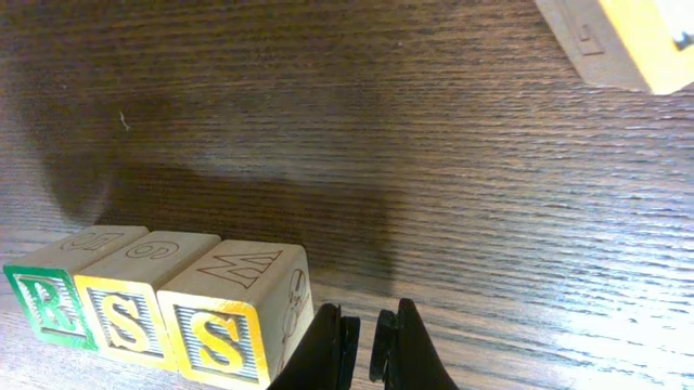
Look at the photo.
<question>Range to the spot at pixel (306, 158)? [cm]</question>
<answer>10.1 centimeters</answer>
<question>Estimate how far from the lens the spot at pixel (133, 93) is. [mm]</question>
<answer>111 millimeters</answer>
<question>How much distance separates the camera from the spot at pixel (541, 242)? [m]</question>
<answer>0.089 meters</answer>
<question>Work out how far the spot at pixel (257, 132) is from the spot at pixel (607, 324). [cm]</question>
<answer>10.8 centimeters</answer>
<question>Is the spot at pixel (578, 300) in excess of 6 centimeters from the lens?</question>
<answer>yes</answer>
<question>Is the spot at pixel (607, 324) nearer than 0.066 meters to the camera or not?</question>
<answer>no</answer>
